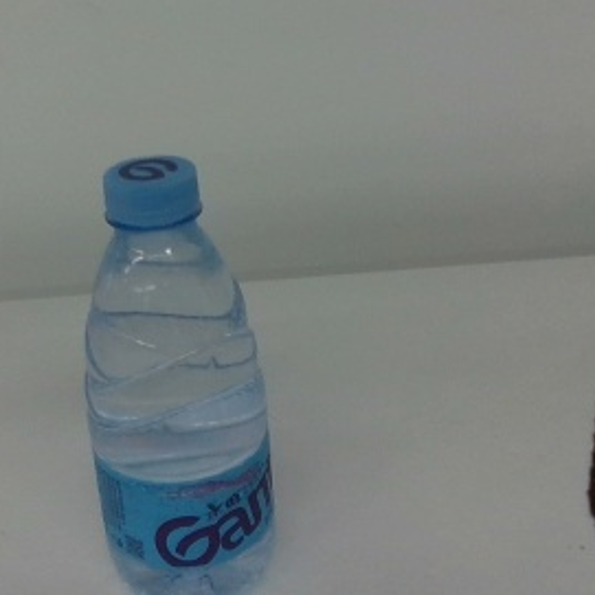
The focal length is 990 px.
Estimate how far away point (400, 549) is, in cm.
38.2
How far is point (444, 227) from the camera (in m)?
0.646
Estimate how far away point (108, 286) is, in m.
0.319
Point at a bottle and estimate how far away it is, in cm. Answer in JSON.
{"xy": [178, 418], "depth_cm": 32.3}
